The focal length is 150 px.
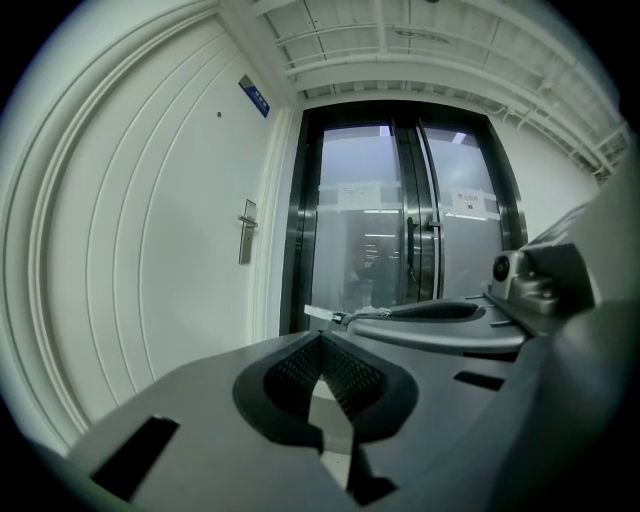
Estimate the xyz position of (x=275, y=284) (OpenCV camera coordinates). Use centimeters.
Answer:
(-28.3, 18.6, 92.6)

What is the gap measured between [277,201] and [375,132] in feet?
3.494

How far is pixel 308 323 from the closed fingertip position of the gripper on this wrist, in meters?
1.050

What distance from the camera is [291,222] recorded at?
1.045m

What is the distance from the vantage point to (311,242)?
1110 mm

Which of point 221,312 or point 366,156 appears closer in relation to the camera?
point 221,312

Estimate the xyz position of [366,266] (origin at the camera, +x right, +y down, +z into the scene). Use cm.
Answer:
(31.3, 7.7, 99.1)

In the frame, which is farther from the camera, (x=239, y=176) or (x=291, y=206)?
(x=291, y=206)

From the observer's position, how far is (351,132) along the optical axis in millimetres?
1127

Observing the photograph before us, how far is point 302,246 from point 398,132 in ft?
4.186

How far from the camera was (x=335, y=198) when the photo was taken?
1103 millimetres

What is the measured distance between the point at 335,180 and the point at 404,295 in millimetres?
974

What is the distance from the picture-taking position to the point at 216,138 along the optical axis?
46.6 centimetres

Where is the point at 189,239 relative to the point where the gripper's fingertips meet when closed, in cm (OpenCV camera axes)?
(-46.6, -10.9, 32.2)

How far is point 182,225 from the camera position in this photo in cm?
40.3

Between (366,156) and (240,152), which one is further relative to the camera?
(366,156)

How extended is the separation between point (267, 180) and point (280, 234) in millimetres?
345

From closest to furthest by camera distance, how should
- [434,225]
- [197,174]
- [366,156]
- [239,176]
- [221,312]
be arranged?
[197,174]
[221,312]
[239,176]
[434,225]
[366,156]

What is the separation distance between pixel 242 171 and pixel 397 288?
112.8 cm

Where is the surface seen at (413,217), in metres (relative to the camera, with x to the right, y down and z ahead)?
(0.633, -0.256, 0.915)

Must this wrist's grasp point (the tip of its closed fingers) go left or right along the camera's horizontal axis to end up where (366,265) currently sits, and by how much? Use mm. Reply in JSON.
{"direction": "right", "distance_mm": 305}

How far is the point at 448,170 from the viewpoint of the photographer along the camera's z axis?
34.26 inches

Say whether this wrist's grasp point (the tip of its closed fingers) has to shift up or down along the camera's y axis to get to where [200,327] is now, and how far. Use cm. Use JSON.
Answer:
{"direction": "down", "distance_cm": 22.5}

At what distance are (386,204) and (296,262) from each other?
0.762 metres

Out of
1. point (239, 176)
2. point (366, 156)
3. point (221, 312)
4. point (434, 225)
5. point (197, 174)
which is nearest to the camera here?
point (197, 174)

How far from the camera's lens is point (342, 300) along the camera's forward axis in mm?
1014

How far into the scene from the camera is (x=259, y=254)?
77.5 centimetres
